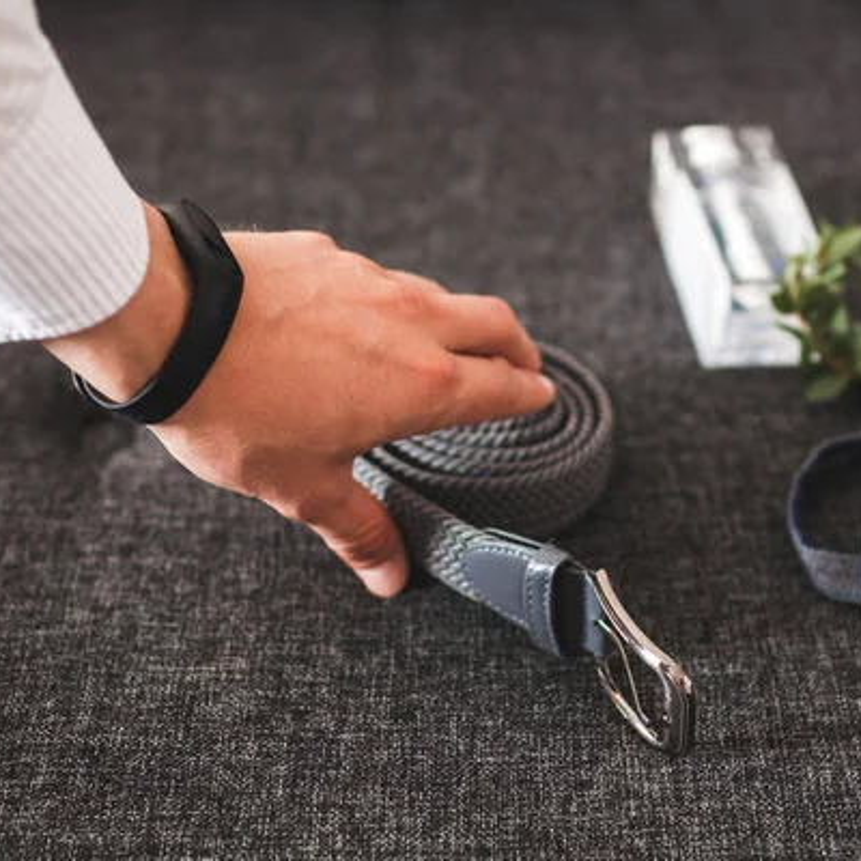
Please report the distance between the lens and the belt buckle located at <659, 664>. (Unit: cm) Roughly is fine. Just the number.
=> 51
